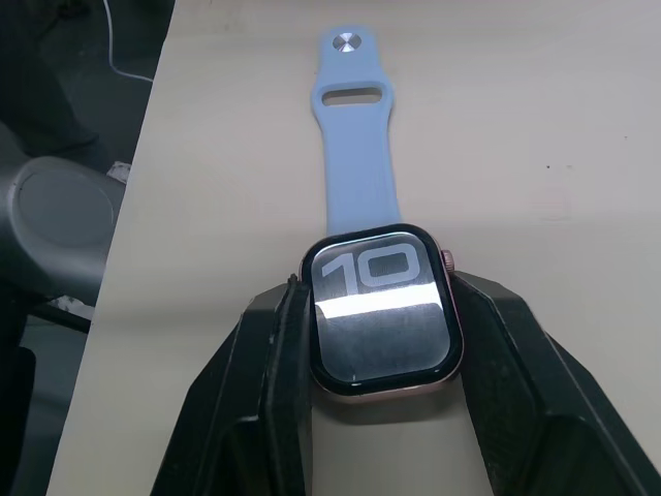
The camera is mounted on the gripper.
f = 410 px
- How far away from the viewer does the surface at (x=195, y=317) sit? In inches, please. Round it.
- 4 inches
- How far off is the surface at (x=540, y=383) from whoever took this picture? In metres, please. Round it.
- 0.06 metres
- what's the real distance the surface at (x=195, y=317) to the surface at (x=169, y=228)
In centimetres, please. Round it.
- 3 centimetres
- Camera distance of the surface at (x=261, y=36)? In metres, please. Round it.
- 0.15 metres
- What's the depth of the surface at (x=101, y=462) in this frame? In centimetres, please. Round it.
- 9 centimetres
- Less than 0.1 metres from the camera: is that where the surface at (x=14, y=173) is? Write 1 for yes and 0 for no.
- 0
